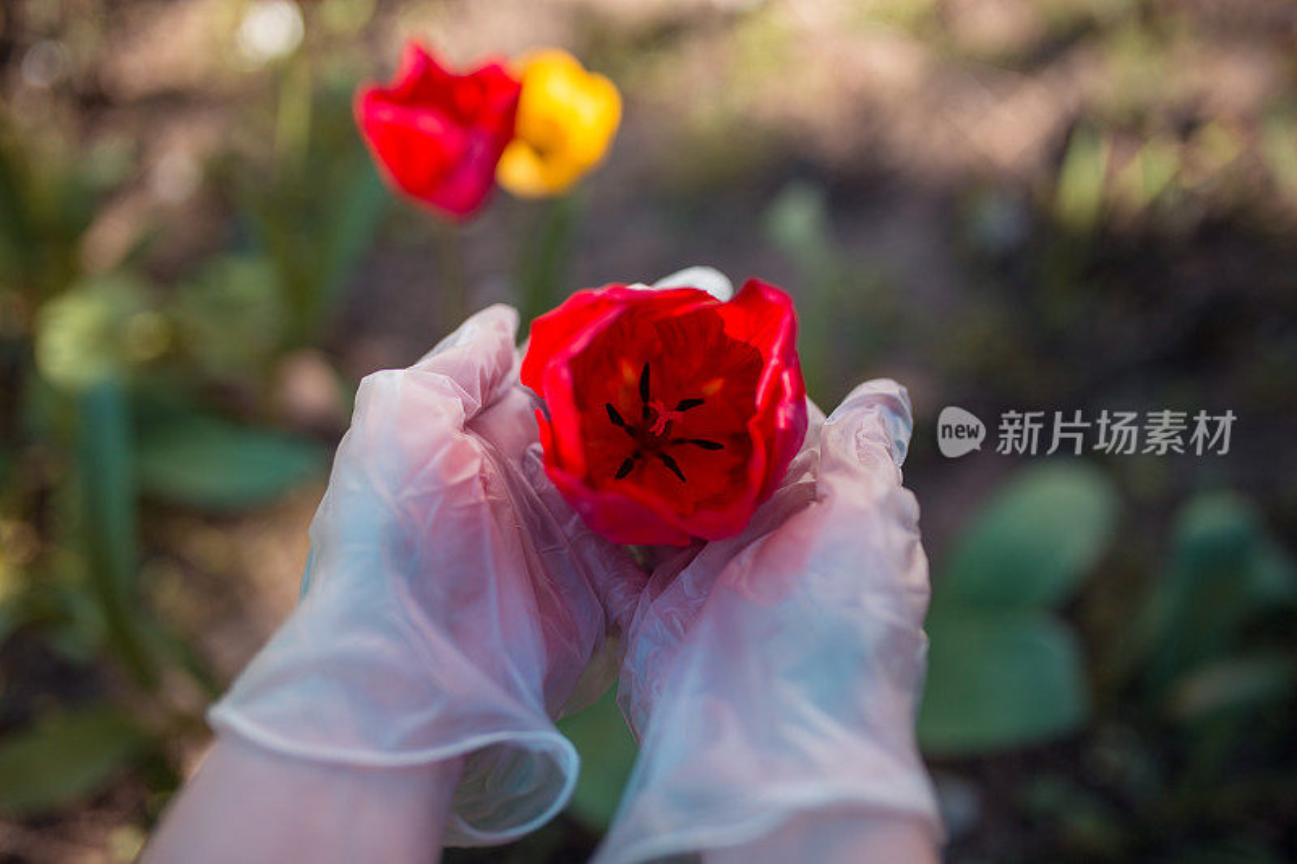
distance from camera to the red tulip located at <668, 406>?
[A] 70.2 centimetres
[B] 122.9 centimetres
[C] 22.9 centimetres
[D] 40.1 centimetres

D

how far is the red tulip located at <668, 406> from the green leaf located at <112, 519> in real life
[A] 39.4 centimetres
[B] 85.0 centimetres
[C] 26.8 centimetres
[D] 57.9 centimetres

C

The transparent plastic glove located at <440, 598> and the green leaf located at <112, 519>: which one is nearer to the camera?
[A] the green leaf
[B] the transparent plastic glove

B

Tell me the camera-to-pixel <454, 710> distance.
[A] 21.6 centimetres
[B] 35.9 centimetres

B

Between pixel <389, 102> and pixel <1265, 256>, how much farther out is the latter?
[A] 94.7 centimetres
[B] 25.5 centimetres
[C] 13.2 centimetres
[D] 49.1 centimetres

B

